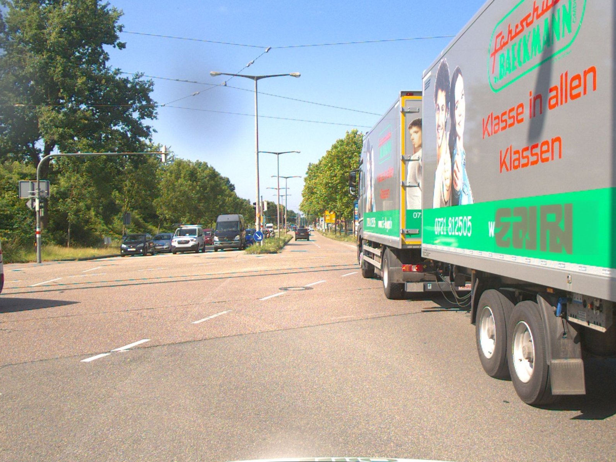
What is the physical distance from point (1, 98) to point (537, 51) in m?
46.4

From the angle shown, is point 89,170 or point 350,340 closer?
point 350,340

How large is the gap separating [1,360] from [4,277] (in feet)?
14.9

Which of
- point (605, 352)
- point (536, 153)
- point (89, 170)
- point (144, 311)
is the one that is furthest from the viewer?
point (89, 170)

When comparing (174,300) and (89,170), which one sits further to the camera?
(89,170)

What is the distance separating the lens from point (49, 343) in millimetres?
8825

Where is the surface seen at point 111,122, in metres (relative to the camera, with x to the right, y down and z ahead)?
(-15.70, -8.27, 49.76)

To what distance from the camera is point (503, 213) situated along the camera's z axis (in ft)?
19.1

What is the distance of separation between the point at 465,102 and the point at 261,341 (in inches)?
157

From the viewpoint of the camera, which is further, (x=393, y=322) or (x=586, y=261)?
(x=393, y=322)

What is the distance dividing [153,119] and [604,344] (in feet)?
165

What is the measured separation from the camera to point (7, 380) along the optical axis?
6.65m

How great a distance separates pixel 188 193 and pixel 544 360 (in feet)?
234

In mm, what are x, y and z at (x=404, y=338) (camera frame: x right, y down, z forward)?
(1310, 1402, 8478)

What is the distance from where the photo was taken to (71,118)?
4498 cm

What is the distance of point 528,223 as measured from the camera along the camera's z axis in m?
5.22

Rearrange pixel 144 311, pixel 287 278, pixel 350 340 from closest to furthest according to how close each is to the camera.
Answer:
1. pixel 350 340
2. pixel 144 311
3. pixel 287 278

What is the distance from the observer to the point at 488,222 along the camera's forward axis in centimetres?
623

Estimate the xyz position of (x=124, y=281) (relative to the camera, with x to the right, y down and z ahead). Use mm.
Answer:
(-5362, 1415, 18281)

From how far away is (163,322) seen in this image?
10.4 metres

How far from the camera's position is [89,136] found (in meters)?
49.1

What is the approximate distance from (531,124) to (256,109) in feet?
108

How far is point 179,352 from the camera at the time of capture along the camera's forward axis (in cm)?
794
